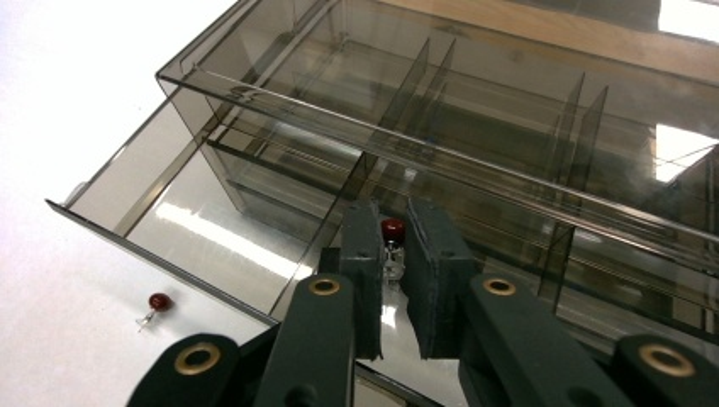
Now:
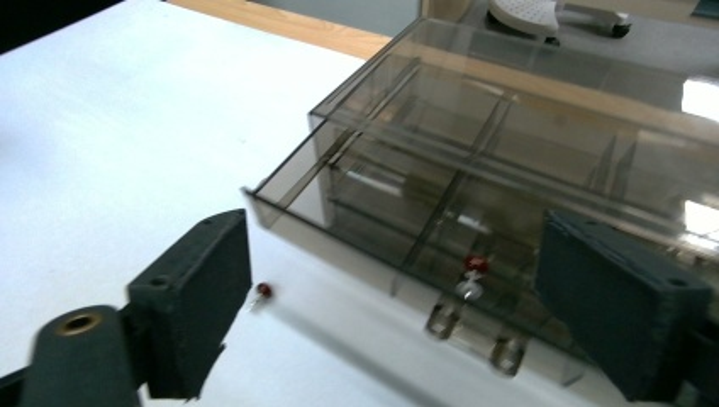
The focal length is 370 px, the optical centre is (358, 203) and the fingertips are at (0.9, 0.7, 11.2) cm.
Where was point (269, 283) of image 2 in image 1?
[165, 293]
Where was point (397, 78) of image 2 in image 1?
[306, 15]
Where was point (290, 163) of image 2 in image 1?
[127, 157]
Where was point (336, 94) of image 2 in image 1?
[193, 47]
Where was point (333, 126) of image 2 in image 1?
[199, 94]
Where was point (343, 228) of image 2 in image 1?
[260, 214]
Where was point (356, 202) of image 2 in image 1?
[265, 187]
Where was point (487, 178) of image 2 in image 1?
[398, 162]
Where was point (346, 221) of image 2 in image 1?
[260, 207]
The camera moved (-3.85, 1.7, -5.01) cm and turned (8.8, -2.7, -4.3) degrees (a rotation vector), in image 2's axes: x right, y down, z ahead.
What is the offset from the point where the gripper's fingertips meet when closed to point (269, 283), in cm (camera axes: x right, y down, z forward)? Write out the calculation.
Same point in image 1: (165, 293)
Lens distortion: small
Without the rotation = (165, 293) rotated by (-8.8, 2.7, 4.3) degrees = (170, 338)
Shift in x = 170 - 269 = -99 px
Pixels from centre = 170 - 358 = -188 px
Depth = (focal length · move right - pixels from centre · move ahead) / shift = (370 · (-3.85) - (-188) · (-5.01)) / (-99) = (-1424.5 - 941.88) / (-99) = -2366.38 / (-99) = 23.9 cm
Right of the camera = (x - centre x) · depth / focal length = (269 - 358) · 23.9 / 370 = -5.7 cm
Down from the camera = (y - centre y) · depth / focal length = (283 - 203) · 23.9 / 370 = 5.2 cm
From the fingertips = (right, down, depth) - fingertips = (-5.7, 5.2, 23.9) - (0.9, 0.7, 11.2) = (-6.6, 4.5, 12.7) cm
Between the fingers? no
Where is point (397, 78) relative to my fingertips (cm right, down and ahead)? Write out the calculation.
Same point in image 1: (306, 15)
Lens distortion: small
Without the rotation = (306, 15) rotated by (-8.8, 2.7, 4.3) degrees = (338, 80)
Shift in x = 338 - 397 = -59 px
Pixels from centre = 338 - 358 = -20 px
Depth = (focal length · move right - pixels from centre · move ahead) / shift = (370 · (-3.85) - (-20) · (-5.01)) / (-59) = (-1424.5 - 100.2) / (-59) = -1524.7 / (-59) = 25.8 cm
Right of the camera = (x - centre x) · depth / focal length = (397 - 358) · 25.8 / 370 = 2.7 cm
Down from the camera = (y - centre y) · depth / focal length = (78 - 203) · 25.8 / 370 = -8.7 cm
From the fingertips = (right, down, depth) - fingertips = (2.7, -8.7, 25.8) - (0.9, 0.7, 11.2) = (1.8, -9.4, 14.6) cm
Between the fingers? no
